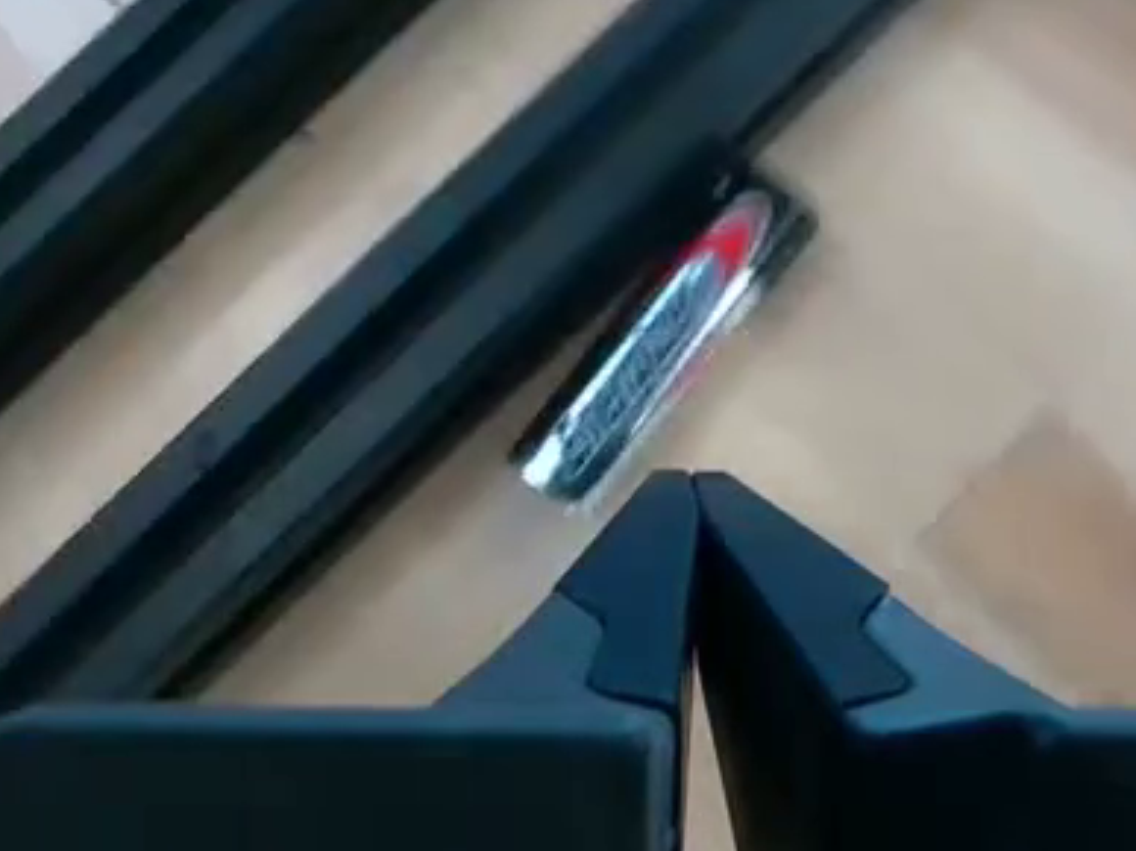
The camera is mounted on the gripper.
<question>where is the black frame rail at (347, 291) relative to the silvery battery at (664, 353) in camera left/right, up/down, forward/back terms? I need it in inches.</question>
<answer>left by 1.6 inches, up by 0.3 inches, back by 0.1 inches</answer>
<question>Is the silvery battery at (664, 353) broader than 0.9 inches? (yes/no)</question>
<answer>no</answer>
